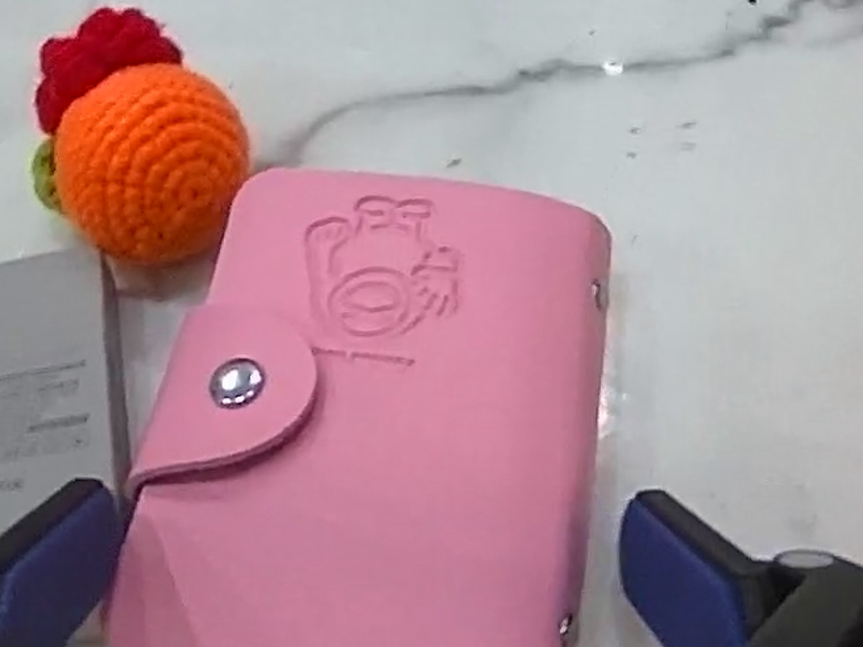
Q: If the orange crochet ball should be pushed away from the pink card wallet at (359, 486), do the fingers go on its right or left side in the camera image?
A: Right
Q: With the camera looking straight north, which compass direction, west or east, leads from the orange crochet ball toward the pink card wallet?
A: East
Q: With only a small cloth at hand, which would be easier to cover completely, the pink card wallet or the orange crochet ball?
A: The orange crochet ball
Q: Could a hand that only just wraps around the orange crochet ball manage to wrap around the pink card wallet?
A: No
